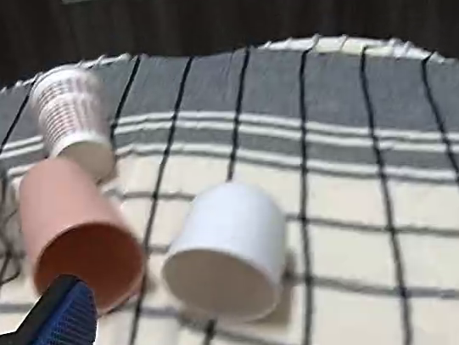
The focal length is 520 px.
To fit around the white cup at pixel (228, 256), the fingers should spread 6.4 cm.
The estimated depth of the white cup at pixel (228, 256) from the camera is 27.0 cm.
